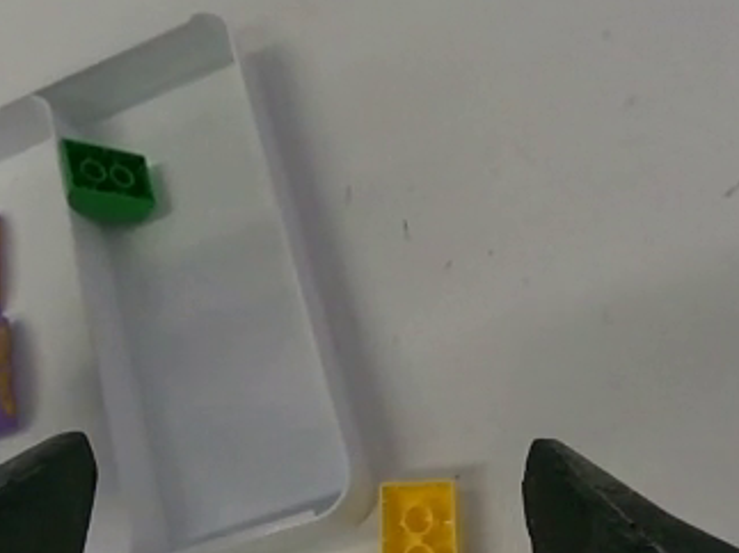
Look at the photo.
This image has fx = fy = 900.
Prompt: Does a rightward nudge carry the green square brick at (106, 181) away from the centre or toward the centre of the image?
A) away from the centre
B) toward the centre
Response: B

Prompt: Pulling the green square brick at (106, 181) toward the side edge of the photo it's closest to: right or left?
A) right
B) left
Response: B

